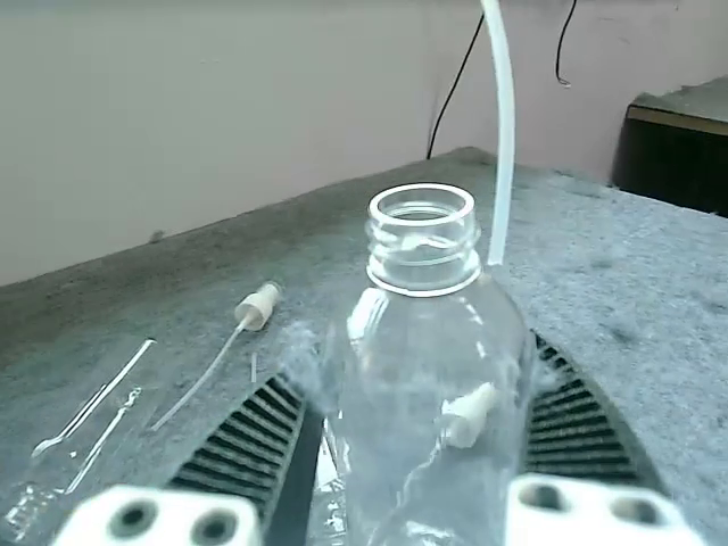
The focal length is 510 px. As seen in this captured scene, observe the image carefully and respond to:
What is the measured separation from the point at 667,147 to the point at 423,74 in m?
0.867

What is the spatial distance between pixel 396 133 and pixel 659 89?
84.1 centimetres

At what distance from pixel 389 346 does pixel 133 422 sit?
0.782 feet

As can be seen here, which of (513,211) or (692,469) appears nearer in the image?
(692,469)

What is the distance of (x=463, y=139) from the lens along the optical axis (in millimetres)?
760

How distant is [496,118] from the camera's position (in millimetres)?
793

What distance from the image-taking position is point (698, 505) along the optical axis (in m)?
0.247

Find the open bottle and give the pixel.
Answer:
(428,329)

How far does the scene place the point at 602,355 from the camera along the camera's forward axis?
349 millimetres

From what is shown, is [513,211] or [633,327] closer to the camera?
[633,327]

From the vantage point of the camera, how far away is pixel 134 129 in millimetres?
448

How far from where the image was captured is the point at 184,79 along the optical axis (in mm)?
459

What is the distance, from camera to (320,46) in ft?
1.771

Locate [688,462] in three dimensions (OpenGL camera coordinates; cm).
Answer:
(17.2, -10.1, -27.1)

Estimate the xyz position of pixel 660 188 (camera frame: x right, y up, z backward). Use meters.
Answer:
(0.730, 0.206, -1.268)

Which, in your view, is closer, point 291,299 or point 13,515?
point 13,515

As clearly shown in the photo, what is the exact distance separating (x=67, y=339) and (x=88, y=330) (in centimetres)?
1.4

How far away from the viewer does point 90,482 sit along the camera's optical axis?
10.17 inches
